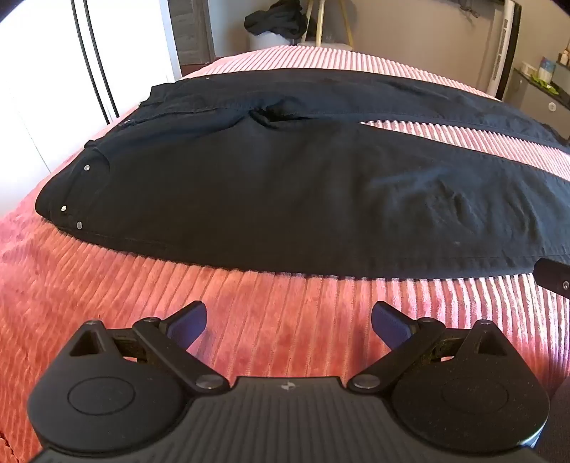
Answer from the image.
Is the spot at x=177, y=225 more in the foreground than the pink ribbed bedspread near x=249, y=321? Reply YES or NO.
NO
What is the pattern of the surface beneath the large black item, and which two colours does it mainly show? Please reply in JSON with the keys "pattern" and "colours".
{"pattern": "striped", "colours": ["red", "white"]}
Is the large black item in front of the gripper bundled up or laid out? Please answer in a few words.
Laid out flat
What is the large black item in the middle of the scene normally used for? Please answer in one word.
Wearing
